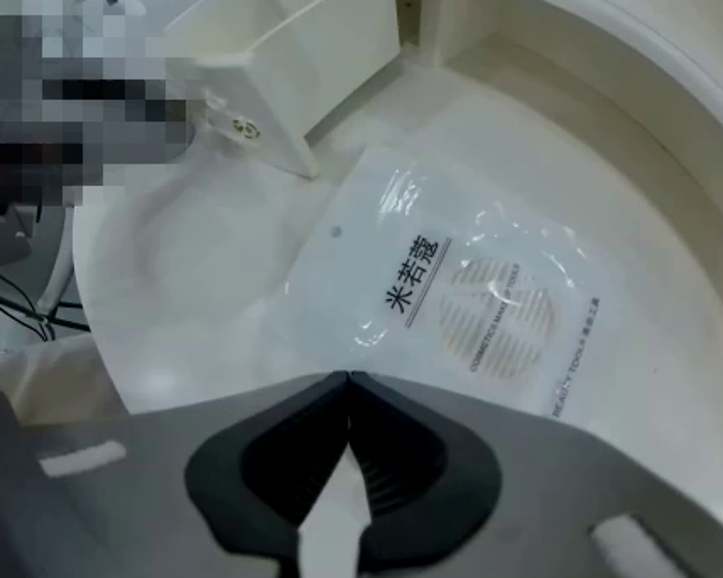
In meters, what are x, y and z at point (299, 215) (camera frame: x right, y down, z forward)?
(-0.032, -0.038, 0.125)

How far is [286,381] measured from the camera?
109 millimetres

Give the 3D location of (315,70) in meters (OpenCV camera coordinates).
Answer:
(-0.020, -0.095, 0.085)

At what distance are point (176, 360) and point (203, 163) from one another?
127 millimetres

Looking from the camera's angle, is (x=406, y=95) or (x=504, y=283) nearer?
(x=504, y=283)

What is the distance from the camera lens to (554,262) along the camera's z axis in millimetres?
105

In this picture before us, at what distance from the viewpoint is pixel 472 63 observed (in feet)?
0.456

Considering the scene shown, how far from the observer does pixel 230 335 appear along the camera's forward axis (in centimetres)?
11.7

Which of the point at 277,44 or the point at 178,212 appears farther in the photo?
the point at 178,212

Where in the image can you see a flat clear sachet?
(462, 294)

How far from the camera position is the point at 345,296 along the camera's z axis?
0.113m

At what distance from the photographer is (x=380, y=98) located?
0.138 metres

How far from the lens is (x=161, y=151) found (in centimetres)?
10.0

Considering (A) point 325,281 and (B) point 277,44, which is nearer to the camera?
(B) point 277,44

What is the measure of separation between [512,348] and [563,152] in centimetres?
12.1

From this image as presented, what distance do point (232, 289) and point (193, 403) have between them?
0.062 m

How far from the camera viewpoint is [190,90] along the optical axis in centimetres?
8.0

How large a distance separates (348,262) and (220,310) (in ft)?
0.228
